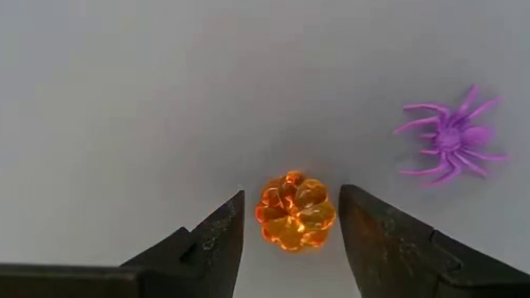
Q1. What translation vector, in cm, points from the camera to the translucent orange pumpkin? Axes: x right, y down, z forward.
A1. 1.2, 2.1, 9.9

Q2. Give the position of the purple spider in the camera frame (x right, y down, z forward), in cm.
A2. 5.7, -0.1, 9.5

